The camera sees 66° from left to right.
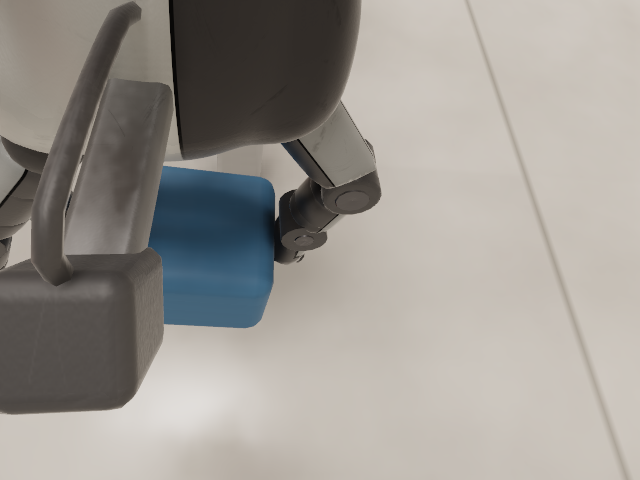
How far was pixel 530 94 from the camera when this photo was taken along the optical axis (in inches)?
30.97

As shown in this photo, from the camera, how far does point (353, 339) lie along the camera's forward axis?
523mm

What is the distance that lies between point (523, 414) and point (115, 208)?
53.5 cm

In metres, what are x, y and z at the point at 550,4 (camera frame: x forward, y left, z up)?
(0.937, -0.440, 0.450)

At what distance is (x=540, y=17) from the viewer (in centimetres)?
90.7

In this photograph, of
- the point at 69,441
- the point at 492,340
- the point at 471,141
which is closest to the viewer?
the point at 69,441

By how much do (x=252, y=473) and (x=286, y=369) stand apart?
0.099 meters

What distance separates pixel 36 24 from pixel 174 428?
1.399 ft

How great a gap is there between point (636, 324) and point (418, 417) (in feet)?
1.025

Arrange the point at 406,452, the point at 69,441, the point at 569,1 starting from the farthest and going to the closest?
the point at 569,1 → the point at 406,452 → the point at 69,441

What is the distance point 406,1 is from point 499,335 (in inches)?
24.02

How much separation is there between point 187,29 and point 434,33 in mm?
831

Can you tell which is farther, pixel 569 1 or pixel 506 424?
pixel 569 1

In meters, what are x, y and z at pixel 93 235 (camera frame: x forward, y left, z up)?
(0.073, 0.034, 0.001)

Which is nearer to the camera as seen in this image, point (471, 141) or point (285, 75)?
point (285, 75)

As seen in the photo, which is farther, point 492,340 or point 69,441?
point 492,340

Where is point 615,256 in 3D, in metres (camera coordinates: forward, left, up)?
(0.644, -0.388, -0.022)

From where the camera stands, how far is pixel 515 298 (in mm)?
584

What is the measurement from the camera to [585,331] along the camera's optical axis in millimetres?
578

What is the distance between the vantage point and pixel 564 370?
547 mm

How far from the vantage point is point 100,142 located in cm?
8.2

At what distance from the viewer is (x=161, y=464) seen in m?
0.432

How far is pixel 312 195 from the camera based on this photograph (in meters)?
0.185
